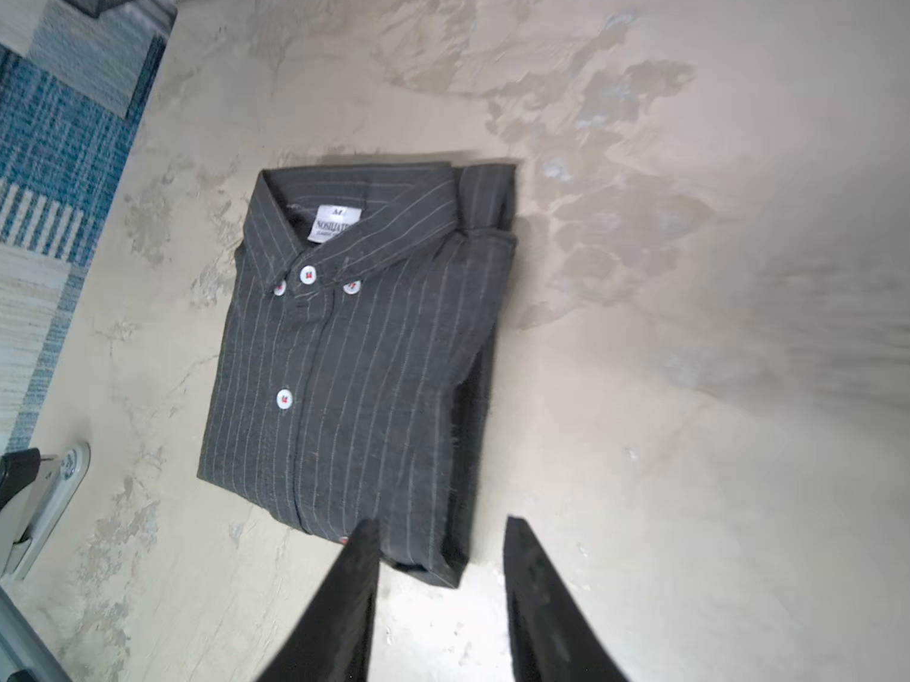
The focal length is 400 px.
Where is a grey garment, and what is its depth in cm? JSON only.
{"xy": [371, 448], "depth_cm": 22.3}
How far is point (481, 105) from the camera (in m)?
0.30
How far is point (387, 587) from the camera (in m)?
0.25
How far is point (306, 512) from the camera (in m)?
0.24
